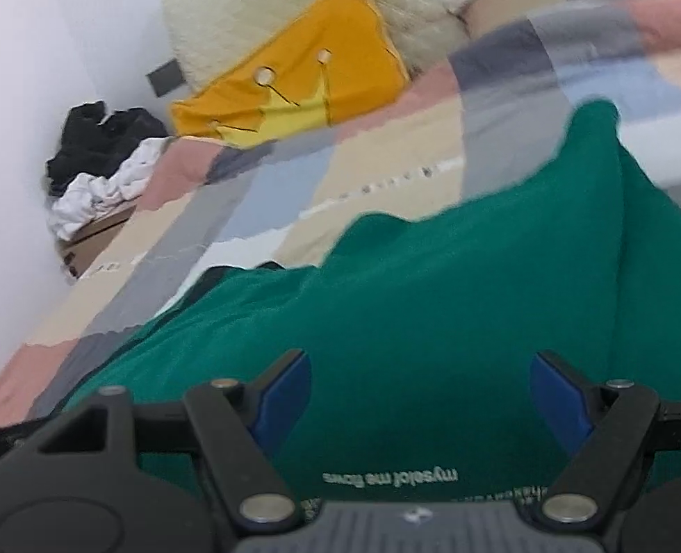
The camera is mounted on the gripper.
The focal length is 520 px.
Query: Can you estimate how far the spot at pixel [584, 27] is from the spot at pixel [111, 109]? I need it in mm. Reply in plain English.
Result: 1522 millimetres
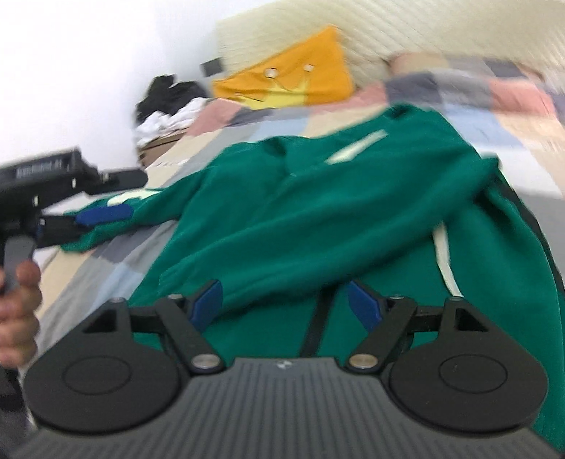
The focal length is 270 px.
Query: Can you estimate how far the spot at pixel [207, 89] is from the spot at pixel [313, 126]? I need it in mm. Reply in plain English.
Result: 1040 millimetres
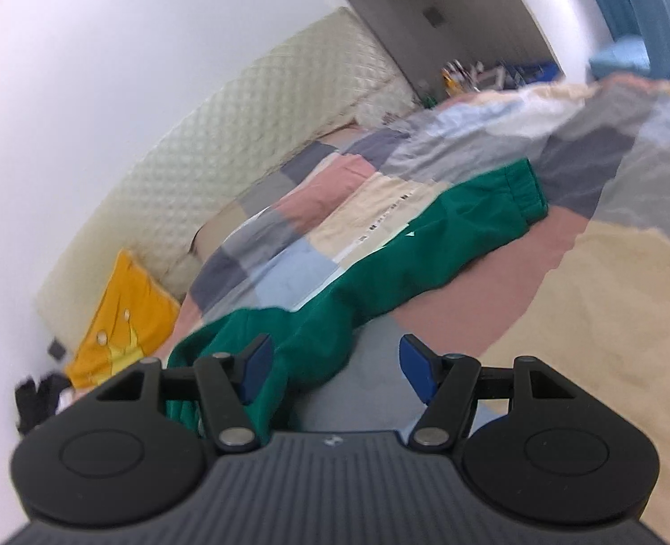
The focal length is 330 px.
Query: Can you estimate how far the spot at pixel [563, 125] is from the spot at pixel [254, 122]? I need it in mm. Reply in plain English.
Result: 951 millimetres
